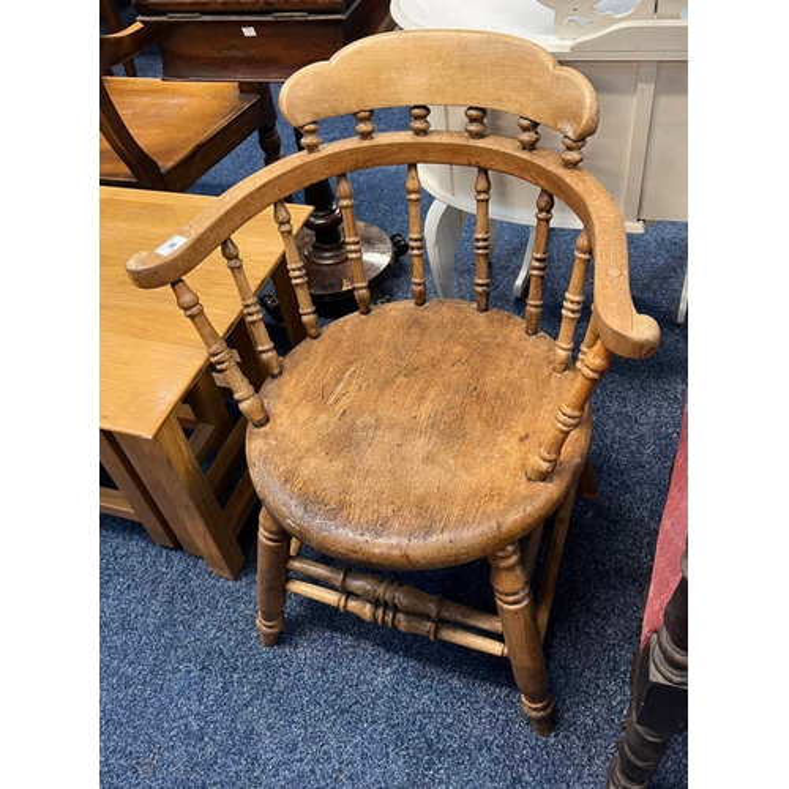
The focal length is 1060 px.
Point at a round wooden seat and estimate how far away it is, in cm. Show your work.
Pixel: (412, 436)
Edges: (251, 467), (586, 414)
Size in pixels = √((586 − 251)² + (467 − 414)²) = 339 px
Actual size ≈ 40.6 cm
Distance = focal length × actual size / size in pixels = 1060 × 40.6 / 339 = 126.9 cm
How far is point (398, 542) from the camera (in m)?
1.169
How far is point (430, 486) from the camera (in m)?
1.214
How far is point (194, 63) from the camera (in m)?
1.709
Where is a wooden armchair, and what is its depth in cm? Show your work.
Pixel: (426, 366)
Edges: (417, 631), (436, 30)
Size in pixels = √((436 − 417)² + (631 − 30)²) = 601 px
Actual size ≈ 72.5 cm
Distance = focal length × actual size / size in pixels = 1060 × 72.5 / 601 = 127.9 cm
